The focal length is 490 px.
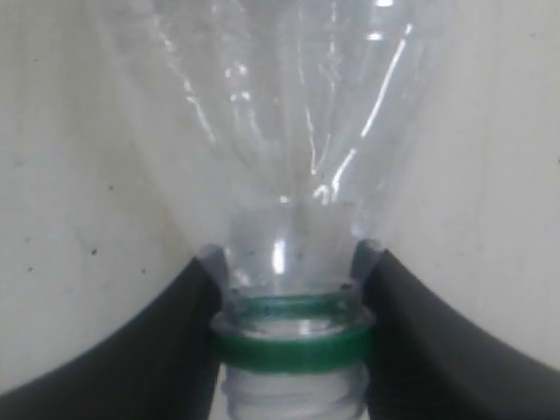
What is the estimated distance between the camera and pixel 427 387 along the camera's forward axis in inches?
2.98

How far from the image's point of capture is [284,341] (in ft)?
0.310

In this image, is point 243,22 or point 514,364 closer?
point 514,364

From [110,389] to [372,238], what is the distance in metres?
0.081

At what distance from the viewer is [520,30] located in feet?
0.407

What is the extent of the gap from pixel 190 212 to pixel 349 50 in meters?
0.059

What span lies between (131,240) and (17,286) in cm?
3.4

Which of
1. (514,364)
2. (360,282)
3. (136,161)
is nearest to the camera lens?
(514,364)

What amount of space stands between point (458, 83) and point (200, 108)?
6.7 cm

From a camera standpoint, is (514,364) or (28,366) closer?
(514,364)

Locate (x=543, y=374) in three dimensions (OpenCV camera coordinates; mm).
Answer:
(37, 23, 70)

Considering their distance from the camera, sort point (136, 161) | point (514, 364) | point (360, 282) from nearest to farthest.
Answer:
point (514, 364) < point (360, 282) < point (136, 161)

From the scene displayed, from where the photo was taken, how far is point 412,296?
0.096 m

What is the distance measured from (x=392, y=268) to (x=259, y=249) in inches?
1.37

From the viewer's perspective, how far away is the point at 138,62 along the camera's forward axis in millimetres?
129

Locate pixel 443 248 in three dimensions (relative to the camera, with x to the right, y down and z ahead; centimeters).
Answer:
(4.3, 1.0, 13.1)

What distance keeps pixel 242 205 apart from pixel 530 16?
0.087 m

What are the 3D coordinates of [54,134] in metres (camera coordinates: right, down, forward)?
(-0.060, -0.020, 0.133)

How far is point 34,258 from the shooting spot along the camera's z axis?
13.7 cm

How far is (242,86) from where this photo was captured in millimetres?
125

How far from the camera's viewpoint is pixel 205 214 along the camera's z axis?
5.22 inches

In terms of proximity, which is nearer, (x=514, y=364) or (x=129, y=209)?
(x=514, y=364)

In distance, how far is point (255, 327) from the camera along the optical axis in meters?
0.098
